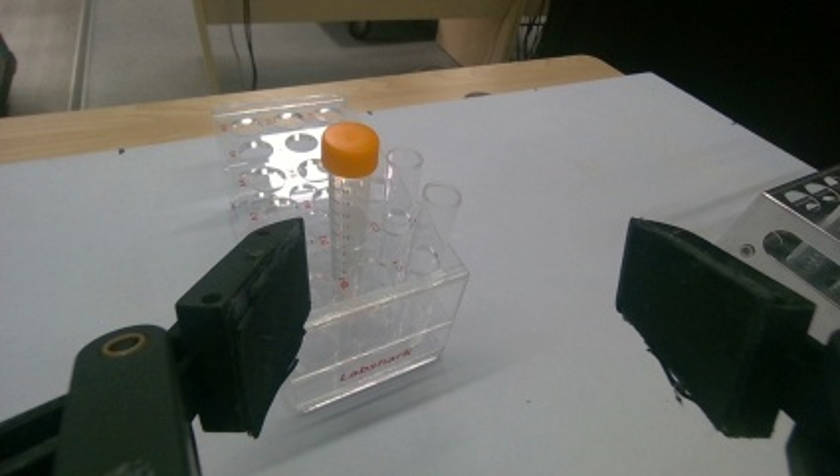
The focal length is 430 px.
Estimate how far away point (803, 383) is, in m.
0.063
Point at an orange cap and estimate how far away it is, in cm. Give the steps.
Location: (351, 139)
Endpoints: (321, 149), (377, 149)
Span in the image = 377 - 321 = 56 px
True span ≈ 2.0 cm
Depth = focal length · true span / span in the image = 430 · 2.0 / 56 = 15.4 cm
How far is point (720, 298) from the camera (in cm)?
7.2
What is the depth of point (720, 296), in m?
0.072
